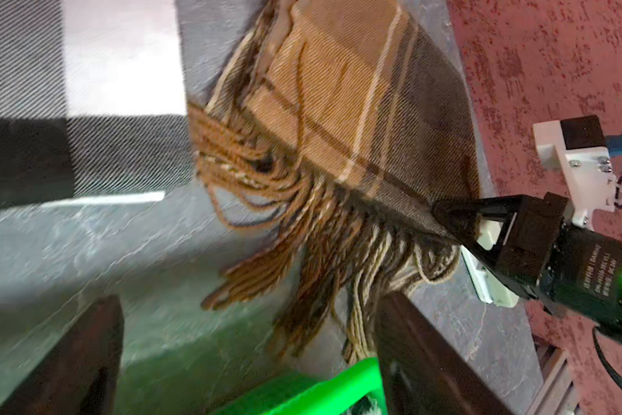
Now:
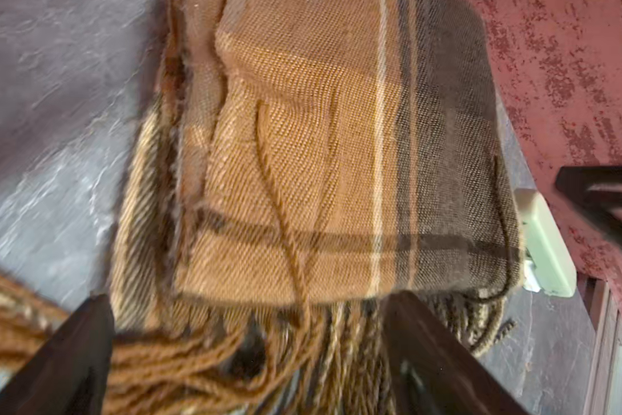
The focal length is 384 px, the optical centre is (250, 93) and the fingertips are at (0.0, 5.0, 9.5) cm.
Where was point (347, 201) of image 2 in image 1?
[339, 121]
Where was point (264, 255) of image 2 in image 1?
[288, 115]
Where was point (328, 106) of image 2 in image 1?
[341, 68]
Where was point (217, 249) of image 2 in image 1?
[267, 97]
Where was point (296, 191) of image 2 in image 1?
[313, 96]
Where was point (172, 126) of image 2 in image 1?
[260, 39]
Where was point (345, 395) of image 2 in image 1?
[309, 241]
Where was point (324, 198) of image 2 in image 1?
[326, 109]
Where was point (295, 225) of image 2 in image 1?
[307, 112]
